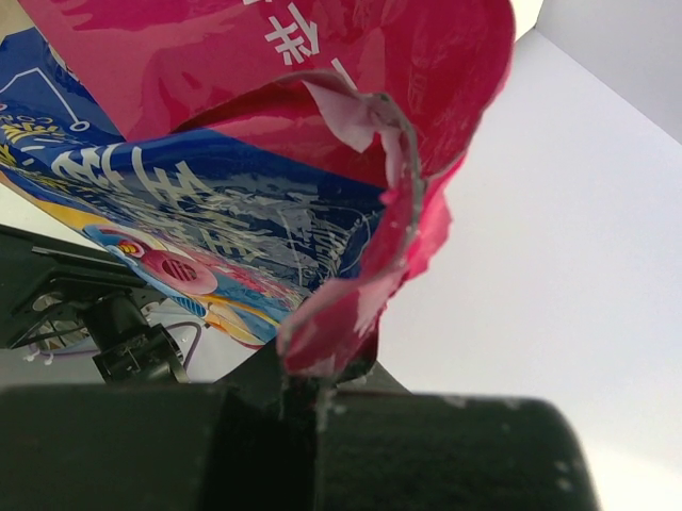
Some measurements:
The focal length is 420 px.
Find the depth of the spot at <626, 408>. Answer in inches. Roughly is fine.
25

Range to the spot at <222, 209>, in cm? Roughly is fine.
11

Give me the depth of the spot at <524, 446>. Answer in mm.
30

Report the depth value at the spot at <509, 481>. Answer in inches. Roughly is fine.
1

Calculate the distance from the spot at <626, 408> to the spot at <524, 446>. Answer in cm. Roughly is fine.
77

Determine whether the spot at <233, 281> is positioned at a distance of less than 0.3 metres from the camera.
Yes.

